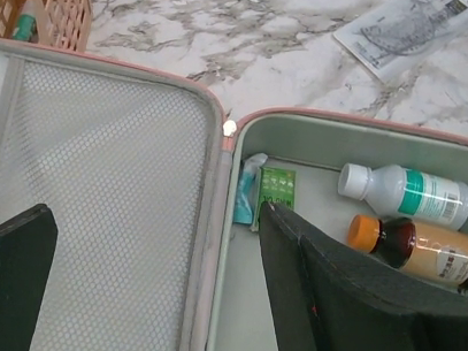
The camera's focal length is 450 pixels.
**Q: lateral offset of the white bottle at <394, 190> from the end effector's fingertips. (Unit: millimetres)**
My estimate is 188 mm to the right.

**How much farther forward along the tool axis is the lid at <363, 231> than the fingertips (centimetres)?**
Around 10.3 cm forward.

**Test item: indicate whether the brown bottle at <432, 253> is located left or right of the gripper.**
For the brown bottle at <432, 253>, it's right.

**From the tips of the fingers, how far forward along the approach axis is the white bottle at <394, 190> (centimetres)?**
Something like 13.3 cm.

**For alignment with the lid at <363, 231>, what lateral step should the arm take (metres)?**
It's 0.158 m to the right.

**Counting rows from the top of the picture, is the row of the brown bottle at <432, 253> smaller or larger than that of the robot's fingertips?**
The row number is larger for the brown bottle at <432, 253>.

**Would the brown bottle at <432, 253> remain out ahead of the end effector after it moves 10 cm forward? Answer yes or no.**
No.

